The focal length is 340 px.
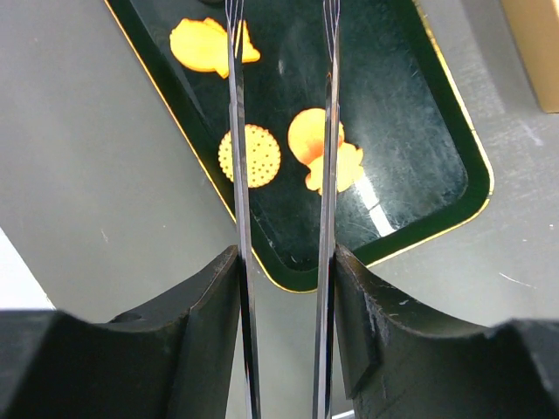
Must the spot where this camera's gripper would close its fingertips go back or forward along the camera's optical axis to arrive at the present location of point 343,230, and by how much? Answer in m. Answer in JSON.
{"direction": "forward", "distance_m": 0.127}

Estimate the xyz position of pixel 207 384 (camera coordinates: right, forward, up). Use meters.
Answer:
(-0.020, 0.088, -0.045)

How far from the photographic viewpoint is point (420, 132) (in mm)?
252

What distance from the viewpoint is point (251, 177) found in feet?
0.863

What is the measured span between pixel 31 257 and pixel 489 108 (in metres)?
0.414

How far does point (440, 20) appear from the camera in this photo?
0.235 metres

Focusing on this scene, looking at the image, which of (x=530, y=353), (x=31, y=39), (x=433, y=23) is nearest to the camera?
(x=530, y=353)

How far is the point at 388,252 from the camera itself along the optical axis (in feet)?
0.849

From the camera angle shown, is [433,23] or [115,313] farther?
[115,313]

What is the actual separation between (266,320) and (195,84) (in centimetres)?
21.0

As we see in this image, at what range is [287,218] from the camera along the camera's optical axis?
28.0 centimetres

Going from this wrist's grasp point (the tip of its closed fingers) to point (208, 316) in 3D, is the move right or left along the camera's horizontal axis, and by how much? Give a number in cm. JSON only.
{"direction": "left", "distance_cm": 2.1}

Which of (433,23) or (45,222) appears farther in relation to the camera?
(45,222)

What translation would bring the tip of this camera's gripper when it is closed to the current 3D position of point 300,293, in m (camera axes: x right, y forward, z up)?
(0.014, 0.149, -0.054)

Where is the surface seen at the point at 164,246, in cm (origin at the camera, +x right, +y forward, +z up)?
(-10.6, 30.3, -3.2)

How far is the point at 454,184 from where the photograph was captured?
0.258 metres

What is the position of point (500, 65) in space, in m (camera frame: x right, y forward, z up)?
(0.152, 0.238, 0.102)

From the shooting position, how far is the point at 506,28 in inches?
9.13

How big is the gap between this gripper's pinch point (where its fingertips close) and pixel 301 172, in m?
0.130

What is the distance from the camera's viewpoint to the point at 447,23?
235mm

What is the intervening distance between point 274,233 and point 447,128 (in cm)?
15.5

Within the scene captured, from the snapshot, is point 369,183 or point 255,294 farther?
point 255,294

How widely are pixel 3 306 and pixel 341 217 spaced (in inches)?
13.58

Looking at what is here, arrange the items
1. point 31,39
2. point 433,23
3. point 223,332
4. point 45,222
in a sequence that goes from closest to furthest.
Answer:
1. point 223,332
2. point 433,23
3. point 31,39
4. point 45,222

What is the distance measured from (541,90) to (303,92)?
16.4cm

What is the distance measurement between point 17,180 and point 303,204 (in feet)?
0.848

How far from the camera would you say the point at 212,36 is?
0.237 meters
